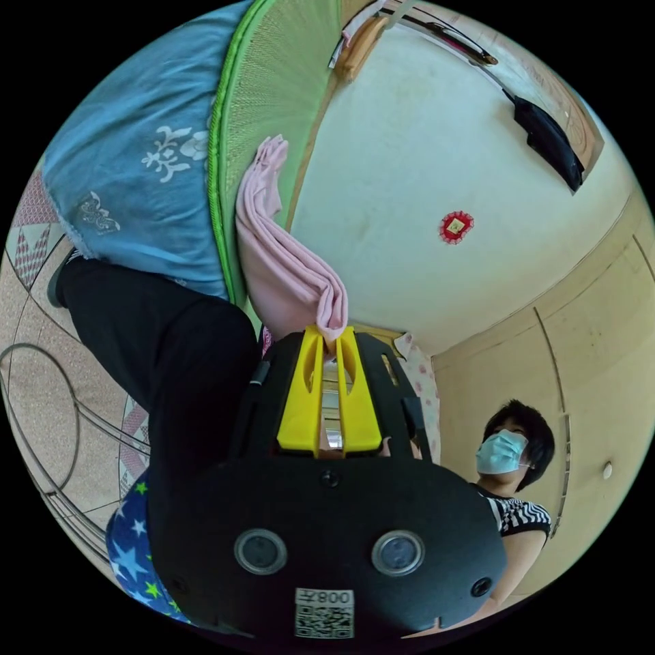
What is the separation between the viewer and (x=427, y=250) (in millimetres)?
1392

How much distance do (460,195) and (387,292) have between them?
1.153 meters

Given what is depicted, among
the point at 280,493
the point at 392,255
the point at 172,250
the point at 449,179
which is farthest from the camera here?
the point at 392,255

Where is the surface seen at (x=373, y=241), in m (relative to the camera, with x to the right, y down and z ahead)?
(0.328, -0.731, 1.398)

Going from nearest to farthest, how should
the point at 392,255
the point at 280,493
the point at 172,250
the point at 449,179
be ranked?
the point at 280,493 → the point at 172,250 → the point at 449,179 → the point at 392,255

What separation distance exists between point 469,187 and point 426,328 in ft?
6.163

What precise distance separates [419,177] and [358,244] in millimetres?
692

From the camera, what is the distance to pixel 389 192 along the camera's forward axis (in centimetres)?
101.7

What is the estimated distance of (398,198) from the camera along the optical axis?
1.046 m

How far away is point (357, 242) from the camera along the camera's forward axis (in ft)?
4.647

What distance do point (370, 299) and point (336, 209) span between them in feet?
3.459

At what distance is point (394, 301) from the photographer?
202.8 centimetres

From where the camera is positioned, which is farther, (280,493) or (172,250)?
(172,250)

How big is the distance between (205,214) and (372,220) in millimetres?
1291

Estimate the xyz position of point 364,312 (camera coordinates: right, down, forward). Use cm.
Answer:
(38.5, -25.6, 224.0)

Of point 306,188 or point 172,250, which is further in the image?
point 306,188

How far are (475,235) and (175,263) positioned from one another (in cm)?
181.8

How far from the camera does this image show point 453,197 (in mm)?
941

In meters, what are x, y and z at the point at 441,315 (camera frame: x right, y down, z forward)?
(1.358, -0.236, 2.165)

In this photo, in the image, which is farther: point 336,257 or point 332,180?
point 336,257

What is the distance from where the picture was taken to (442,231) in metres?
1.211

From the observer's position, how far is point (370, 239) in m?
1.377

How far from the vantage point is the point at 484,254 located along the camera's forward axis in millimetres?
1295
